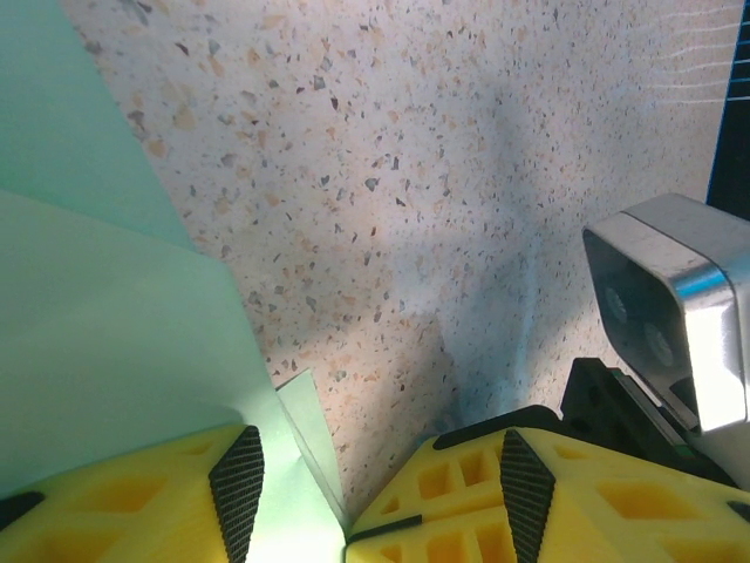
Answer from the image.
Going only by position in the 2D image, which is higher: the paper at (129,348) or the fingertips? the paper at (129,348)
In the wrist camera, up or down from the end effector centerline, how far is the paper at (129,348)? 2.7 cm up
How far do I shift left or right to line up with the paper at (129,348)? 4.3 cm left
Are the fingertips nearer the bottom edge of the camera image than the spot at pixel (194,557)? no
